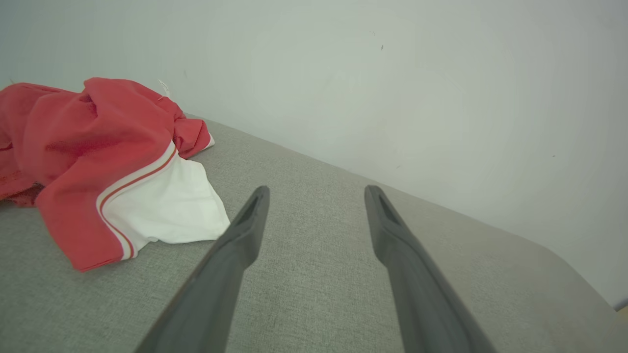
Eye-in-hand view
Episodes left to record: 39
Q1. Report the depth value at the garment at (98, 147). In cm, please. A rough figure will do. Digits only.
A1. 19

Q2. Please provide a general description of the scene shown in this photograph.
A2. A crumpled piece of red and white fabric lies on a grey textured surface, towards the left of the view. Two dark gripper fingers extend upwards from the bottom edge, and a plain pale wall stands behind the surface.

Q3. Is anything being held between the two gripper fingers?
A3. No, the space between the two gripper fingers is empty.

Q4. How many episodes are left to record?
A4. There are 39 episodes left to record.

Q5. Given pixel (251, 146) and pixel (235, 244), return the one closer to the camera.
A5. pixel (235, 244)

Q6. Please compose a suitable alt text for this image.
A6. Two dark gripper fingers reach over a grey surface with crumpled red and white fabric on the left.

